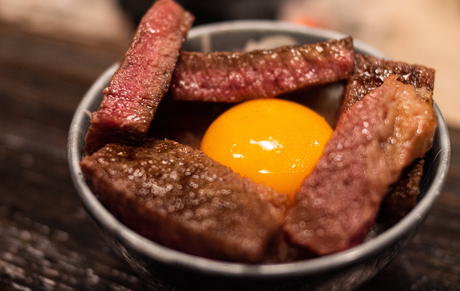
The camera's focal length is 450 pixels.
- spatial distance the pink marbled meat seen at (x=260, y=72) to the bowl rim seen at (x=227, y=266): 87 mm
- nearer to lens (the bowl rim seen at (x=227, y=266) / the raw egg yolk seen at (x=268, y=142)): The bowl rim
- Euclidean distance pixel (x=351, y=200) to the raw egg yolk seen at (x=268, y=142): 39 mm
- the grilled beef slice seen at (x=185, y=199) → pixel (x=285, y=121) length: 53 mm
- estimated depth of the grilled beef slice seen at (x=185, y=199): 129 mm
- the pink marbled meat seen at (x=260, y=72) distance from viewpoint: 175 mm
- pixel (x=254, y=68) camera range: 176 mm
